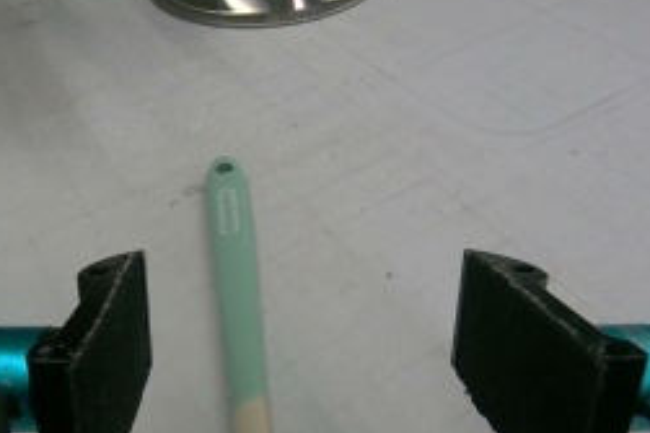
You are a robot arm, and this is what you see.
The real-world width of the green handle is close to 14 millimeters.
